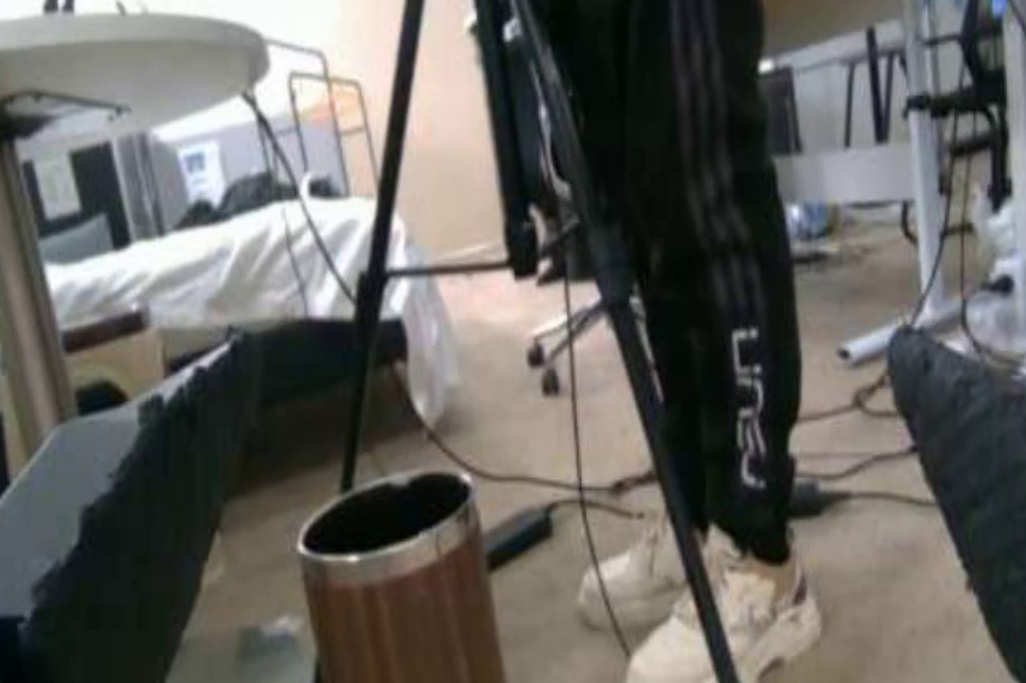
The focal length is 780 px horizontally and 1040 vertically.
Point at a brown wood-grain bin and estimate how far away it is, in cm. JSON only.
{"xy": [408, 643], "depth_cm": 83.1}
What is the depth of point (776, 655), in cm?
91.5
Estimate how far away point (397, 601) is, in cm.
82.0
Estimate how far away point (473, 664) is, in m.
0.872
